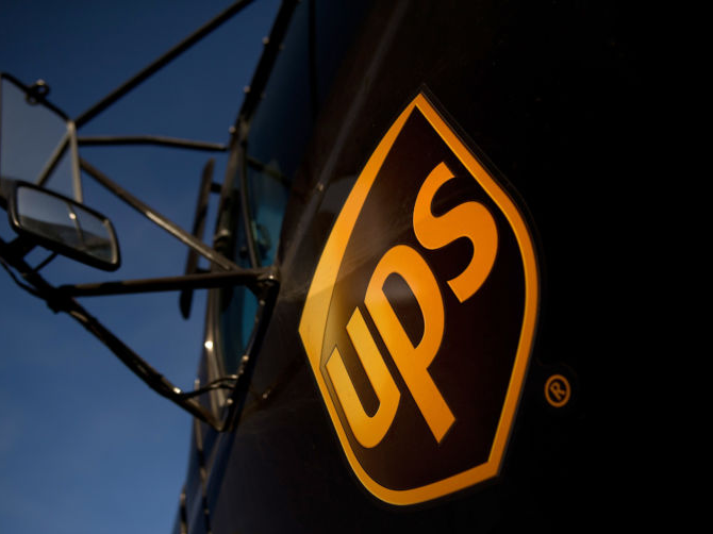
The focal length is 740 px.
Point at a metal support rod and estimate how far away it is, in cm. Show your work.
Pixel: (167, 283)
Edges: (61, 289), (269, 272)
Apparent size = sqrt((269 - 61)^2 + (289 - 272)^2) = 209 px
Physical size: about 32.4 cm
Depth = focal length * physical size / apparent size = 740 * 32.4 / 209 = 114.7 cm
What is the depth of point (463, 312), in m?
0.637
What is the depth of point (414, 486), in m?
0.672
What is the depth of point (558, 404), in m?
0.572
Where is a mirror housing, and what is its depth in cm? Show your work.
Pixel: (31, 140)
Edges: (4, 73), (78, 201)
Apparent size = sqrt((78 - 4)^2 + (201 - 73)^2) = 148 px
Physical size: about 28.1 cm
Depth = focal length * physical size / apparent size = 740 * 28.1 / 148 = 140.5 cm
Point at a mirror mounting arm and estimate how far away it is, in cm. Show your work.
Pixel: (159, 219)
Edges: (80, 164), (237, 270)
Apparent size = sqrt((237 - 80)^2 + (270 - 164)^2) = 189 px
Physical size: about 33.9 cm
Depth = focal length * physical size / apparent size = 740 * 33.9 / 189 = 132.7 cm
